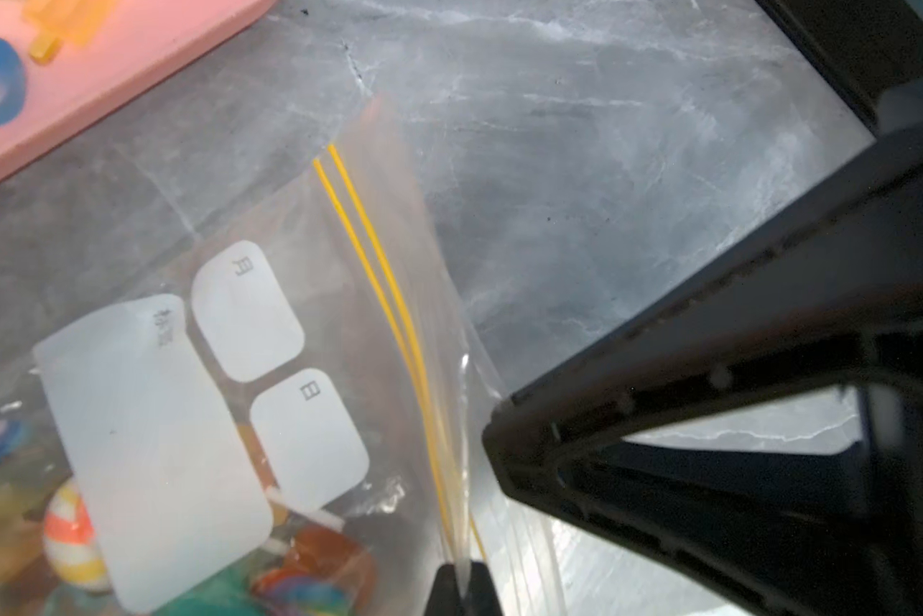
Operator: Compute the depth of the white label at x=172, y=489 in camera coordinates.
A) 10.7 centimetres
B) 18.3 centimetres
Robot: A
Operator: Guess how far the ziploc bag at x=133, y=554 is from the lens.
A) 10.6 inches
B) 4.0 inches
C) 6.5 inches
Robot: B
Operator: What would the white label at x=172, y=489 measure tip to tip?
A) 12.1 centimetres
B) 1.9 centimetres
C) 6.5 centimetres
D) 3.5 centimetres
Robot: C
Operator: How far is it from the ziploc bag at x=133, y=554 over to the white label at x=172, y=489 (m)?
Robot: 0.013 metres
